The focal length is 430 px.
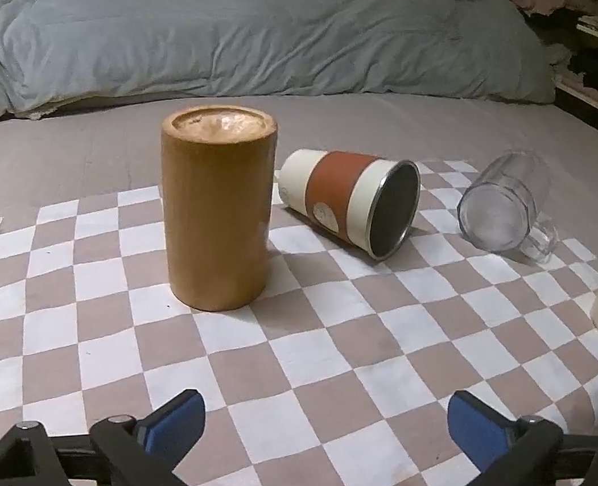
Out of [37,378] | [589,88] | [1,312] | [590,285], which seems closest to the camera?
[37,378]

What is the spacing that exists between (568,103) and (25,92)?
68.34 inches

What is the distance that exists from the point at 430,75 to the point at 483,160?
452 millimetres

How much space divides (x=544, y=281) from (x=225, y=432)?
31.4cm

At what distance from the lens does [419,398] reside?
0.238 metres

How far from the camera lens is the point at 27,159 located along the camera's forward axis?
59.7cm

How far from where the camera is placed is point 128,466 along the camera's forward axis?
7.3 cm

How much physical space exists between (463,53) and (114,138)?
3.390 feet

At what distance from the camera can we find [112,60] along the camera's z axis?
0.776m

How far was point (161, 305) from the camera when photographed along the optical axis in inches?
10.90

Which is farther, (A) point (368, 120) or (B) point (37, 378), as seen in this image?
(A) point (368, 120)

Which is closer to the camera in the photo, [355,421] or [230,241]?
[355,421]

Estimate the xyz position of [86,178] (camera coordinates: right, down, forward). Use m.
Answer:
(-0.310, -0.101, 0.564)

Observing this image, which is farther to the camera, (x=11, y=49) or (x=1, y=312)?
(x=11, y=49)

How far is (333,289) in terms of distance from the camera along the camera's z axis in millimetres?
308

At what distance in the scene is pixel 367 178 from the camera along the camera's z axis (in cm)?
31.3

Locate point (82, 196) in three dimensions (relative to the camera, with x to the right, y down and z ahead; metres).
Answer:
(-0.294, -0.071, 0.525)

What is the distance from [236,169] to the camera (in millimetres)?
230

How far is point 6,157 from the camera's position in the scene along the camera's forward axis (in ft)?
1.939

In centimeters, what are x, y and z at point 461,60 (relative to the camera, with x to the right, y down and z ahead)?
(48.1, -57.3, 115.6)

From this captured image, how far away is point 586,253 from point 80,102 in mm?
938

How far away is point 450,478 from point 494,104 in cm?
126.9

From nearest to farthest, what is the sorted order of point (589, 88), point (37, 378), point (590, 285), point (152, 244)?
point (37, 378), point (152, 244), point (590, 285), point (589, 88)
